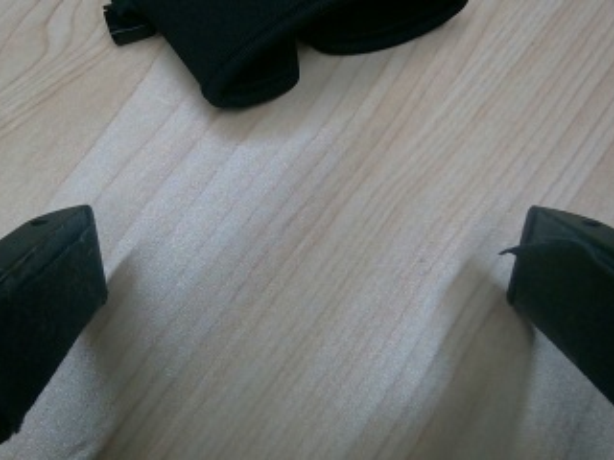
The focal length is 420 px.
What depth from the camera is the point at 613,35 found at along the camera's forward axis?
13.4cm

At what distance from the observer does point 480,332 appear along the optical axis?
0.312 ft

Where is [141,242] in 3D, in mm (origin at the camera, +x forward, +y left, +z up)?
(97, 40, -3)

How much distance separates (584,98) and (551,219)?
0.066 metres

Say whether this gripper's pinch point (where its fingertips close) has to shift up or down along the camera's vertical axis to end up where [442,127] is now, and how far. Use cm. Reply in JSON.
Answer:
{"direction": "up", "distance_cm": 3.0}

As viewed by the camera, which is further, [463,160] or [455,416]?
[463,160]

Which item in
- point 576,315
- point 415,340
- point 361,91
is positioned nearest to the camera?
point 576,315

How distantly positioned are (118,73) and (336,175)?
0.229 ft

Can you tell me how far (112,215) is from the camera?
0.327ft

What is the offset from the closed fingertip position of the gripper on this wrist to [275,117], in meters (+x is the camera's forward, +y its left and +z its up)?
(0.002, 0.011, 0.033)

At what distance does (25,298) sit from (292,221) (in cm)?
5.9

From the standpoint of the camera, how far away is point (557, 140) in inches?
4.60

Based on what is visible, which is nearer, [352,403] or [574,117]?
[352,403]

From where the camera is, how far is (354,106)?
11.7cm

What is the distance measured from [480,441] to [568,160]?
0.076 metres

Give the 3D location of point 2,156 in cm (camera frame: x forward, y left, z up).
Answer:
(10.4, 8.0, 2.0)

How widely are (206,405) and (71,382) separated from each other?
0.096 feet

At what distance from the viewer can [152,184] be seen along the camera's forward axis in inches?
4.07

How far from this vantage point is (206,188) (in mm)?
104

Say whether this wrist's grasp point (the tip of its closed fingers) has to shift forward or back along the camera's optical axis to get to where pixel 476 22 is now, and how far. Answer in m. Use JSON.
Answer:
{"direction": "forward", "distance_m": 0.021}

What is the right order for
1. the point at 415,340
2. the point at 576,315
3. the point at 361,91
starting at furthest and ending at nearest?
the point at 361,91, the point at 415,340, the point at 576,315

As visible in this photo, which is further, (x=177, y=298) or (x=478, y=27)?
(x=478, y=27)

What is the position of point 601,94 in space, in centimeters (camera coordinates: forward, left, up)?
(12.4, -8.4, 3.9)

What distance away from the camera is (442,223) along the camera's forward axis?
4.12 inches

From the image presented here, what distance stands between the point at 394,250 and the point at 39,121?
3.95 inches

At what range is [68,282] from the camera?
0.070 m

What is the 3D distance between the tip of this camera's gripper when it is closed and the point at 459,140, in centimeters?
4.7
